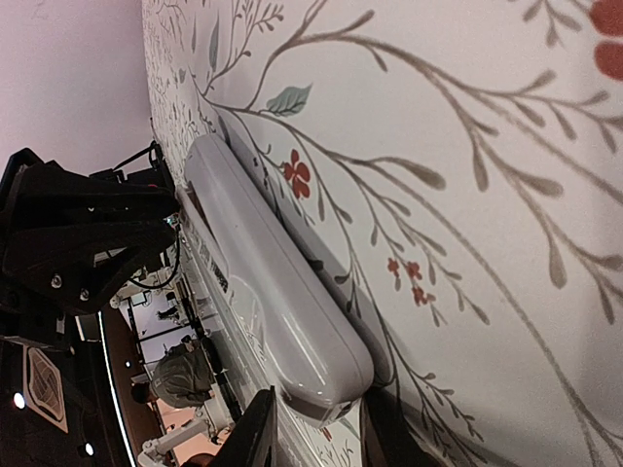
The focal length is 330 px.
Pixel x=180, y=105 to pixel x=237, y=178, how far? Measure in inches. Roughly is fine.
approx 7 inches
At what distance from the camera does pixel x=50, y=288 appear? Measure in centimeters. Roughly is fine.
About 12 centimeters from the camera.
